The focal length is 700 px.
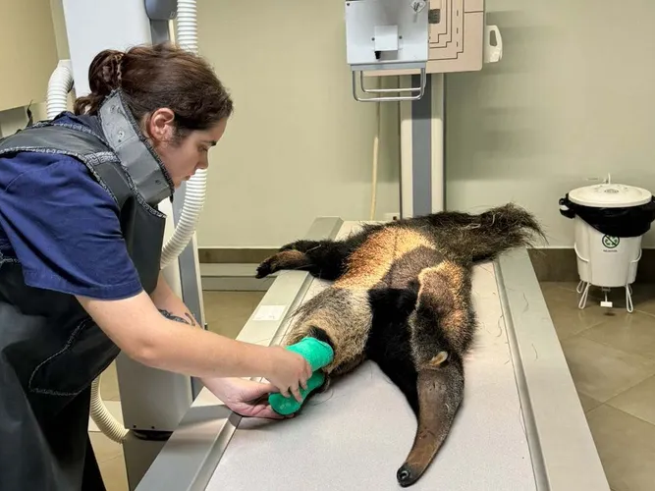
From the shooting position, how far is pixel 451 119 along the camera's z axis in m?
3.48

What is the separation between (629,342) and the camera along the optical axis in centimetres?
298

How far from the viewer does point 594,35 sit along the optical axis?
129 inches

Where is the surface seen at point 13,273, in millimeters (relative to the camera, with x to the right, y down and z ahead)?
(-487, 43, 1084)

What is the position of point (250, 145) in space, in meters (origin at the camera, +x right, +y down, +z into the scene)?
(-0.41, -0.53, 3.73)

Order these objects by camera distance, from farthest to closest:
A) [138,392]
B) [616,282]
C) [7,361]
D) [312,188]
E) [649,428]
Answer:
1. [312,188]
2. [616,282]
3. [649,428]
4. [138,392]
5. [7,361]

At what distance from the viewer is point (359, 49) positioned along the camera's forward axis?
2.26 meters

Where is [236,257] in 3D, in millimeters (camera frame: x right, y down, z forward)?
(-513, 69, 3938)

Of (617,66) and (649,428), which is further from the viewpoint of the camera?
(617,66)

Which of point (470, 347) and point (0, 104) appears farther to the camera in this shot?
point (0, 104)

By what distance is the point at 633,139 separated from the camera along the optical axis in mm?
3382

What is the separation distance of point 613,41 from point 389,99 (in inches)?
59.3

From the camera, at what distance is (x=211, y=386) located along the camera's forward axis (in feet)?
4.74

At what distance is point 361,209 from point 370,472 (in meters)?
2.54

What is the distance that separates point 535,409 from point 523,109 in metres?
2.32

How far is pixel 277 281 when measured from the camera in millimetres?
2098

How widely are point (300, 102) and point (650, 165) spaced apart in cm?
173

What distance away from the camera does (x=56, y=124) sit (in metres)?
1.18

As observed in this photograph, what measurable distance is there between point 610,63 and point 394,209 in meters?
1.23

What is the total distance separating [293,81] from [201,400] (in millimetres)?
2384

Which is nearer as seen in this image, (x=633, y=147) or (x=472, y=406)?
(x=472, y=406)

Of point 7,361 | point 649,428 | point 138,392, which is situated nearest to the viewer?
point 7,361

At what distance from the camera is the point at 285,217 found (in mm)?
3829
